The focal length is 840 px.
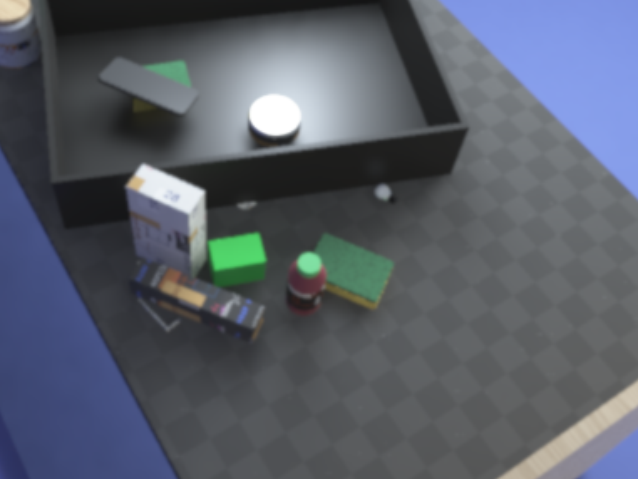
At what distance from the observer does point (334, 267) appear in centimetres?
119.6

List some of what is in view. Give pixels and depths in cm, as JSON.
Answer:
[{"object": "phone", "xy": [149, 86], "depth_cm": 128.9}, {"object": "box", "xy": [236, 260], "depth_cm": 115.6}, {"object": "sponge", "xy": [354, 270], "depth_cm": 119.7}]

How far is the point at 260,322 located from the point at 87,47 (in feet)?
1.938

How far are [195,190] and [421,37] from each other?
0.501 meters

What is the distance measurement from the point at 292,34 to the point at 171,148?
1.067ft

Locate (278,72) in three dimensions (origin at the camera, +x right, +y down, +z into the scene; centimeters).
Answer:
(-6.8, -28.3, 140.7)

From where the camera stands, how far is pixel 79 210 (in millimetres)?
1178

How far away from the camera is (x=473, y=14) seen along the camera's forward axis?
8.598 feet

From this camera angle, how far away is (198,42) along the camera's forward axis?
142.5cm

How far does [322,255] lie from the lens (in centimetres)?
120.4

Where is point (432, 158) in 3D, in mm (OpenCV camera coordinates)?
(174, -124, 1281)

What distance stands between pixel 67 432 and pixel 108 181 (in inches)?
34.53

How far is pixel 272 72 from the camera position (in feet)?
4.610

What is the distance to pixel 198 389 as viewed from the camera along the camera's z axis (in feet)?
3.641

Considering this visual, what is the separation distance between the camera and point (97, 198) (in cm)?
116.5
